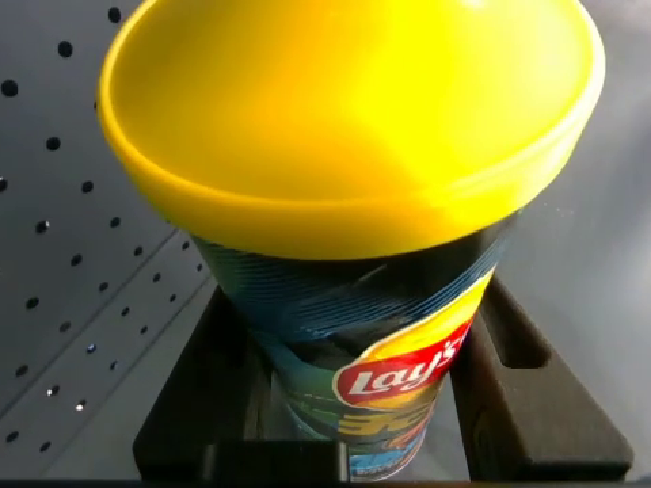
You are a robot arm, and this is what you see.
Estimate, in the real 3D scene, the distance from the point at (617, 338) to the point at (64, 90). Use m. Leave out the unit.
0.296
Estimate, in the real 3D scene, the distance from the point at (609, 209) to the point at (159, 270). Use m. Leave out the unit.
0.290
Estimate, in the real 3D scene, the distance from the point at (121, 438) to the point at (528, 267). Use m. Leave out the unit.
0.260
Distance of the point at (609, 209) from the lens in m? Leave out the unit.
0.294
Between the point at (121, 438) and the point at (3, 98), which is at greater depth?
point at (121, 438)
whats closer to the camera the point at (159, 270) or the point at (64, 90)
point at (64, 90)
